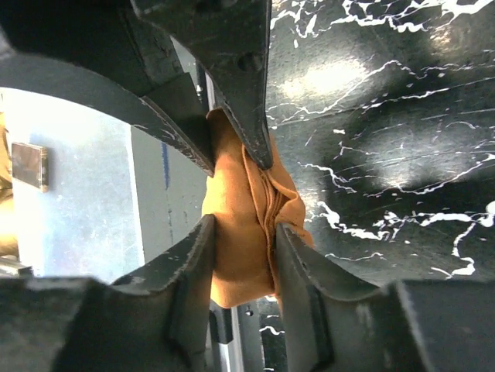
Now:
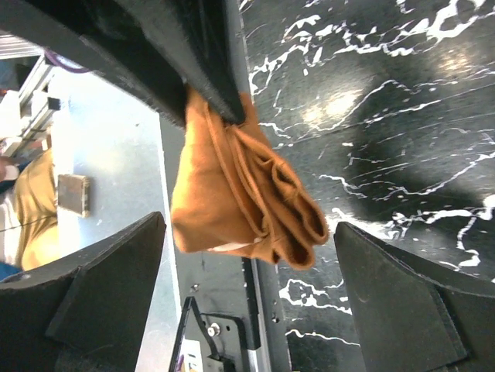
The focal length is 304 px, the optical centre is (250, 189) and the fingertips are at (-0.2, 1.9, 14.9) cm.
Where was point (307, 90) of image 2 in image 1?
[296, 65]
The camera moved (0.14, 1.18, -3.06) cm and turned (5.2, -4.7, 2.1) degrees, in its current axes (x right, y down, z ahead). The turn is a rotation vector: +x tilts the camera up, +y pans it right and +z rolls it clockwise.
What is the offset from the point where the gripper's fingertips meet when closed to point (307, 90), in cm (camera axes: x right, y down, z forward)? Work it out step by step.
In image 1: (296, 65)
Lens distortion: small
Corrected for the turn = (296, 65) rotated by (-5.2, 4.7, -2.1) degrees = (316, 93)
Shift in x = 316 - 307 = 9 px, too small to triangulate
Depth ≈ 26.8 cm
Right of the camera = (x - centre x) × depth / focal length = (307 - 250) × 26.8 / 304 = 5.0 cm
Down from the camera = (y - centre y) × depth / focal length = (90 - 189) × 26.8 / 304 = -8.7 cm
From the fingertips = (right, down, depth) - fingertips = (5.0, -8.7, 26.8) - (-0.2, 1.9, 14.9) = (5.2, -10.6, 11.9) cm
Between the fingers? no
